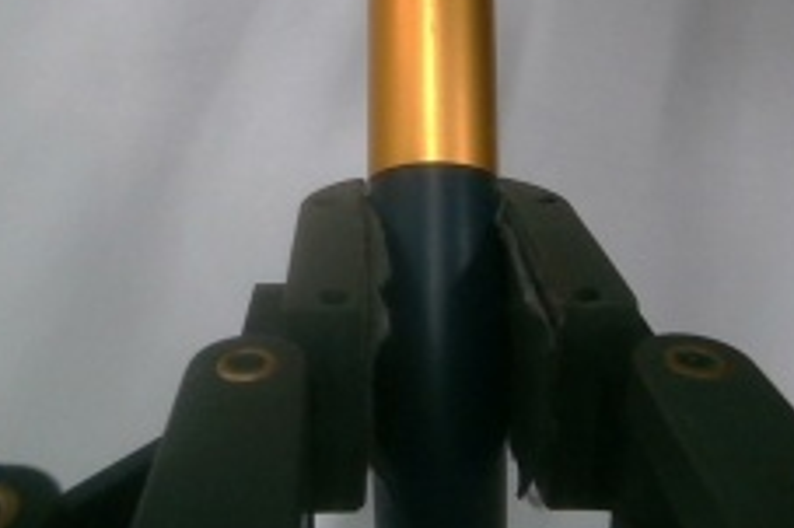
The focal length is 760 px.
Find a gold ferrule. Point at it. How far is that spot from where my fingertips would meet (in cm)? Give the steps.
Where the fingertips would meet: pixel (422, 245), depth ~ 11.4 cm
Gold ferrule: pixel (431, 12), depth ~ 8.6 cm
Ahead = object depth - fingertip depth = 8.6 - 11.4 = -2.8 cm
Right of the fingertips ~ -0.1 cm
Down from the fingertips ~ -2.8 cm
Straight-line distance = sqrt(ahead**2 + right**2 + down**2) = sqrt((-2.8)**2 + (-0.1)**2 + (-2.8)**2) = 4.0 cm
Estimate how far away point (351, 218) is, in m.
0.084
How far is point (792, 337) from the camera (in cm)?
17.9
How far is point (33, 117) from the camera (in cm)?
18.1
